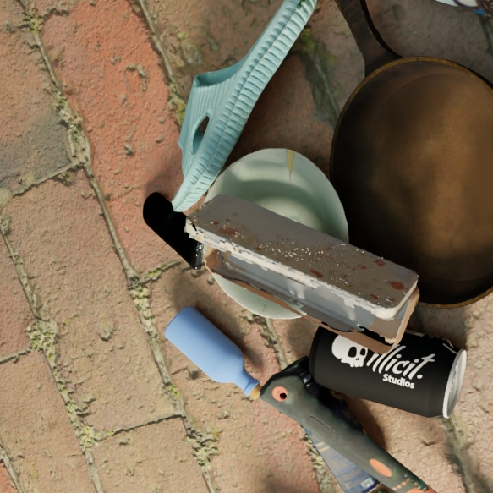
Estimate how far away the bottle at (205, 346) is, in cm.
89.8
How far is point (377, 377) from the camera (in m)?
0.752
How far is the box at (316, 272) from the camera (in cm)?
73.8
